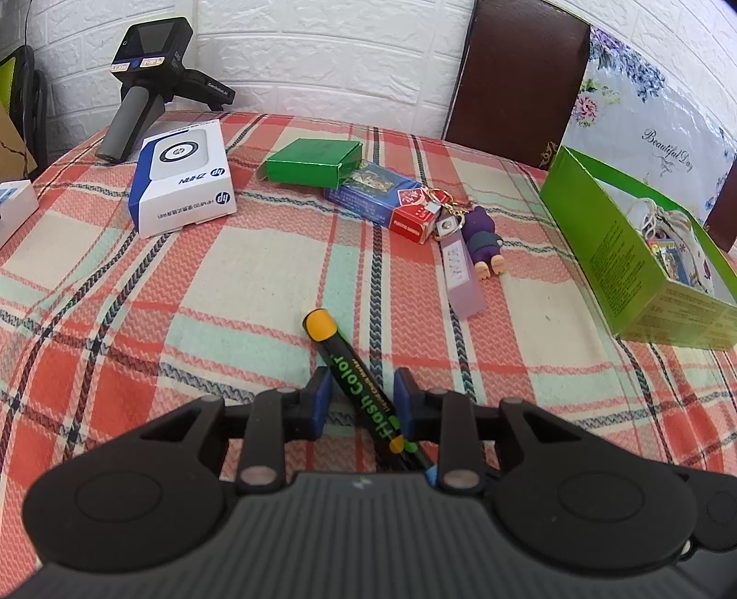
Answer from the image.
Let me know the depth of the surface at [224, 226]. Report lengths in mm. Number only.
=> 216
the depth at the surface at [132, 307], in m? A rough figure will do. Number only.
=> 0.16
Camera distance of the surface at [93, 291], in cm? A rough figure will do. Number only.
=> 16
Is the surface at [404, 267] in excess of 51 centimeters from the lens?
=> no
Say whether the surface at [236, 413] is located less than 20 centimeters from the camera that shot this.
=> yes
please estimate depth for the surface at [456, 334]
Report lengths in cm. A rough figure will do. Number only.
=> 19
